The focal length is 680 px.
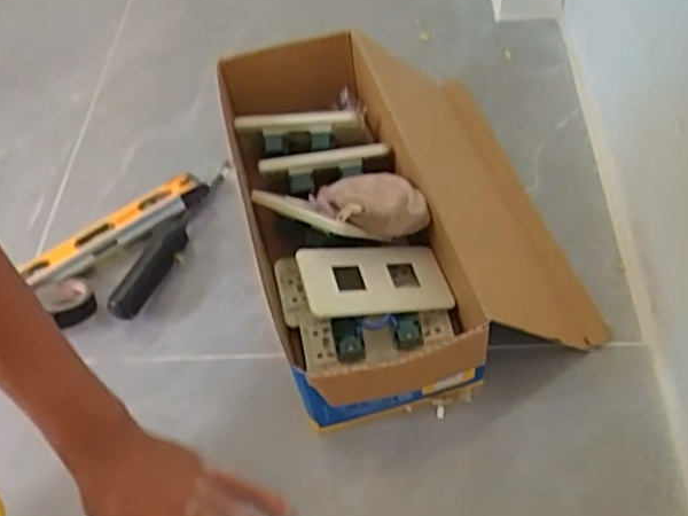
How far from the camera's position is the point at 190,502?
44.4 centimetres

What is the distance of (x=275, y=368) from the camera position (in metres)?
0.558

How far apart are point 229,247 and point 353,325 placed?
173 millimetres

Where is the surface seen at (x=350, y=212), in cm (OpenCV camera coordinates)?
(0.5, -3.5, 54.3)

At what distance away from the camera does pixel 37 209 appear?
74.2 centimetres

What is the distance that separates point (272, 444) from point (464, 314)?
181 mm

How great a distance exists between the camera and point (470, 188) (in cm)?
65.8

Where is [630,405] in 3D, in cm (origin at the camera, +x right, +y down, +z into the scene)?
(22.0, 11.3, 51.1)

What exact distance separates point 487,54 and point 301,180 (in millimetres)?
314

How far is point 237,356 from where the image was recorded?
571mm

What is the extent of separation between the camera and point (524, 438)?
506mm

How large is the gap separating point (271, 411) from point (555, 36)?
0.539 metres

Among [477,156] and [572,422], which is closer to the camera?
[572,422]

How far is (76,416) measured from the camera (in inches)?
17.73

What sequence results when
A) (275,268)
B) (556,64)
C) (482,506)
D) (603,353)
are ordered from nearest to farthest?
(482,506) → (603,353) → (275,268) → (556,64)

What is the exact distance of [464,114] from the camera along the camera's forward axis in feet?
2.288

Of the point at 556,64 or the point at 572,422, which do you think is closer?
the point at 572,422

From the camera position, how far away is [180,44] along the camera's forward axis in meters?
0.899

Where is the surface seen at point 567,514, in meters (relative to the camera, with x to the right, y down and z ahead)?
(0.157, 0.180, 0.468)

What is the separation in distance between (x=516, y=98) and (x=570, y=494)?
0.437 meters

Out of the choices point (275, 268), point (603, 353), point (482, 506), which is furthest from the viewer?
point (275, 268)

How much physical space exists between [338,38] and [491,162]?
19.2 cm

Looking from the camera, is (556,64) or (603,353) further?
(556,64)
